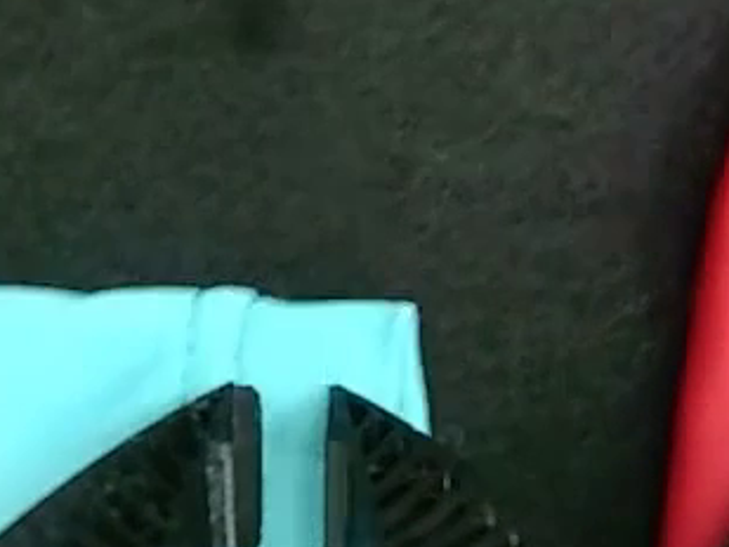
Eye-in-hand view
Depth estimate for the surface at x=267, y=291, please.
14.5 centimeters
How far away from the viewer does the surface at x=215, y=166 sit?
14.1 centimeters
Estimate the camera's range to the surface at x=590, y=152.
14.4 centimeters
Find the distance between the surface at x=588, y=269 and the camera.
14.7 centimeters
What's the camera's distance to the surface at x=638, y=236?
14.7 centimeters
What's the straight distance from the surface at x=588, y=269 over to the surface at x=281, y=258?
4.1 centimeters
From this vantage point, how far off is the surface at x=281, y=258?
14.4 centimeters
